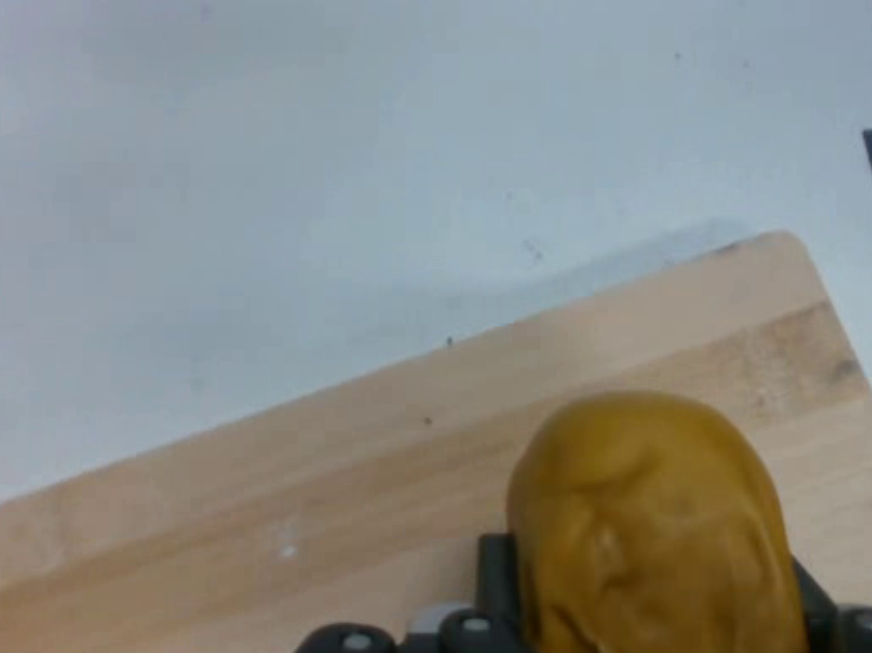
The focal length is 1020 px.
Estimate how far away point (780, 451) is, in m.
0.253
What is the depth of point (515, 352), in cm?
25.9
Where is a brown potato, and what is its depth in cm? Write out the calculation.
Location: (659, 566)
Opposite edges: (520, 596), (790, 555)
Apparent span = sqrt((790 - 520)**2 + (596 - 555)**2) = 273 px
Physical span ~ 4.0 cm
Distance = focal length * physical span / apparent span = 1020 * 4.0 / 273 = 14.9 cm
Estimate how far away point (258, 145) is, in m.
0.278
